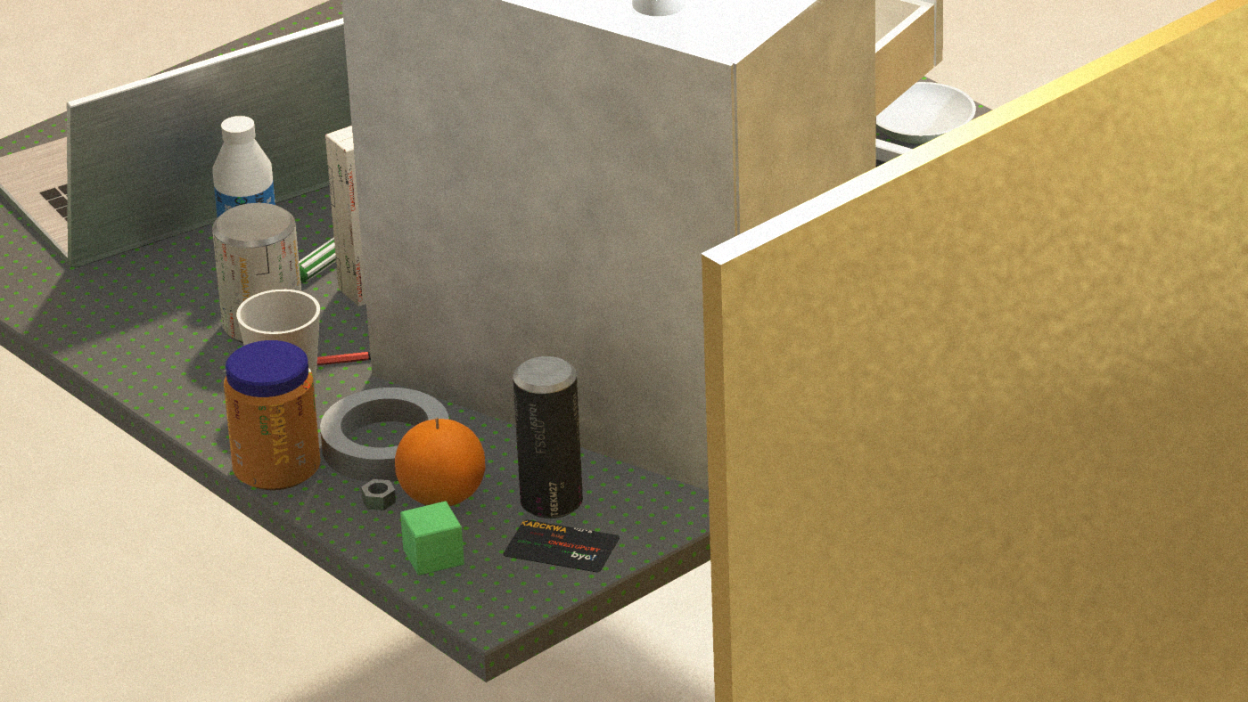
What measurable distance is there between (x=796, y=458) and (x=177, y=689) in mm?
1730

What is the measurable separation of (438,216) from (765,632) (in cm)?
64.5

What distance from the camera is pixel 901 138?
4025mm

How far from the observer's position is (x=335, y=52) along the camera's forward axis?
12.794 ft

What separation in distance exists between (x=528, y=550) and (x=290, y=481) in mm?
227

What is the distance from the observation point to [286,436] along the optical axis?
356.0 centimetres

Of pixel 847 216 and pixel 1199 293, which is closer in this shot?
pixel 847 216

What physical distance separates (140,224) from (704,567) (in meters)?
1.092

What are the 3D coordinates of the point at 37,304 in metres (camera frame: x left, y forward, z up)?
(0.538, 3.860, 0.043)

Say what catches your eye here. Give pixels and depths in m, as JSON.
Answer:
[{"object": "cube", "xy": [432, 538], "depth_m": 3.466}, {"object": "bowl", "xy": [926, 113], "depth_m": 4.089}]

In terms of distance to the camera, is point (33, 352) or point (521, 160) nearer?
point (521, 160)

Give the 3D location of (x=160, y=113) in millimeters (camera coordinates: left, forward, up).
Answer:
(422, 3832, 216)

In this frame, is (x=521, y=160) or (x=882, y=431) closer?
(x=882, y=431)

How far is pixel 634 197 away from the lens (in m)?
3.453

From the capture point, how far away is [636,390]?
11.679 ft

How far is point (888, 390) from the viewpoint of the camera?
308.4 cm

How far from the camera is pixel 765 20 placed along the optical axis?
338.6cm

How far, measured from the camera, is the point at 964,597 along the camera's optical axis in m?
3.252
